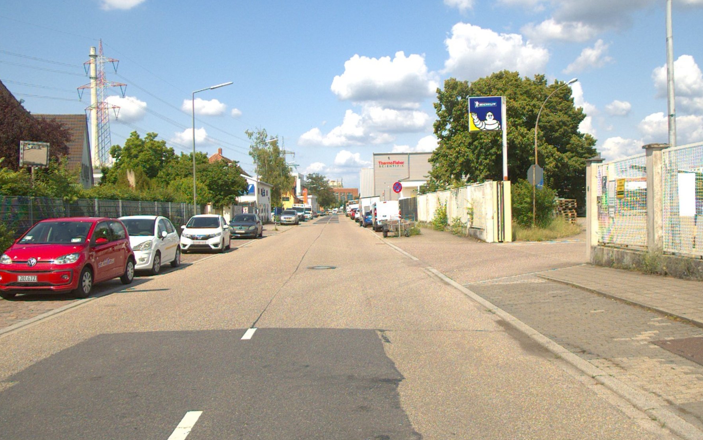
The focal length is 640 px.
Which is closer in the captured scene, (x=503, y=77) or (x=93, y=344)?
(x=93, y=344)

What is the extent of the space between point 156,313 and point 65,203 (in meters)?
12.4

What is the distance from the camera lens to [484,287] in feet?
41.4

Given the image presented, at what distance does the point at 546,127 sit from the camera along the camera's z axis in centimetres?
5519

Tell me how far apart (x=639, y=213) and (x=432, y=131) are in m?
44.6

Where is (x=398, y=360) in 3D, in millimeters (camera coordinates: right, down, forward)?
(491, 1405, 6726)

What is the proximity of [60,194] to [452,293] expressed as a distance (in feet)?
47.8

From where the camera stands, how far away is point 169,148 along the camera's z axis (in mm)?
55558

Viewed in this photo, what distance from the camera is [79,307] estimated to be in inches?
447

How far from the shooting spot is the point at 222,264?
19573 mm

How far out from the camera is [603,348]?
7.16 m

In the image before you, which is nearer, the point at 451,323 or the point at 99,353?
the point at 99,353

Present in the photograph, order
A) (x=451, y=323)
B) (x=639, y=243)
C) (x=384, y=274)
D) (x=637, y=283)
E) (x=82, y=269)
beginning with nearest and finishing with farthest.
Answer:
(x=451, y=323)
(x=637, y=283)
(x=82, y=269)
(x=639, y=243)
(x=384, y=274)

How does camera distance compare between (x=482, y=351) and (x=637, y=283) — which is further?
(x=637, y=283)

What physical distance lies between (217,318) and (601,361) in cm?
531

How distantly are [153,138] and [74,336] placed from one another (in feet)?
169

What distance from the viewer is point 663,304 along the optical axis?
9095 mm

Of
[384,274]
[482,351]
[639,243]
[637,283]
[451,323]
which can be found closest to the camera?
[482,351]

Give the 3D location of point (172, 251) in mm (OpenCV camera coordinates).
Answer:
(-5209, 864, 18630)

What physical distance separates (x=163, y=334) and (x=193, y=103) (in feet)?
104

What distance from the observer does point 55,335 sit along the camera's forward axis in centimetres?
867

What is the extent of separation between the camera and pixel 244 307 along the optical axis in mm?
10424

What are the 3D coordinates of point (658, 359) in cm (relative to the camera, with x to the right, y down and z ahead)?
(316, 137, 660)
